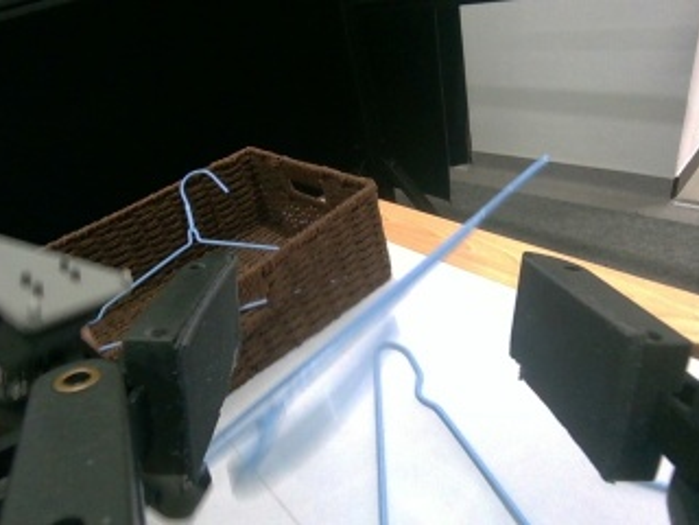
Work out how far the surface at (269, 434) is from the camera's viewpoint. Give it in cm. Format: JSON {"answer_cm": 40.6}
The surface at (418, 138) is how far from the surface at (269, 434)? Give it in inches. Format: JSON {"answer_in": 39.0}
